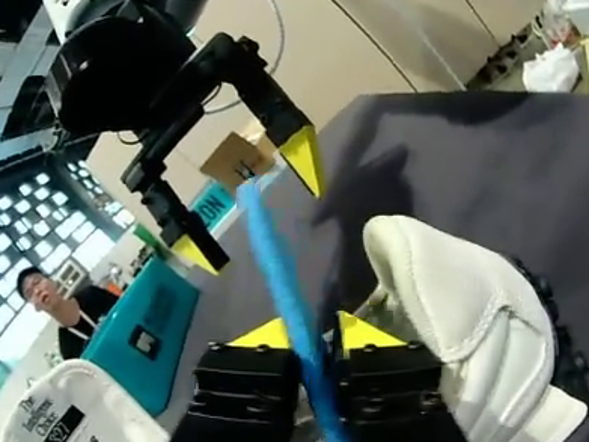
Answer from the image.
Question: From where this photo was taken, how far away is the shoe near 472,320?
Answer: 0.072 m

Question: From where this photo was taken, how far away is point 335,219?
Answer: 0.434 m

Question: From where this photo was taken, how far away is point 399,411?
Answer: 0.066 m

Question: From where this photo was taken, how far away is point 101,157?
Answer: 2.258 m

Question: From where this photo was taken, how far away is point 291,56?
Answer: 1.833 m

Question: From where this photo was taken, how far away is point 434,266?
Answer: 0.075 m

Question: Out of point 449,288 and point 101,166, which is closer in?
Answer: point 449,288

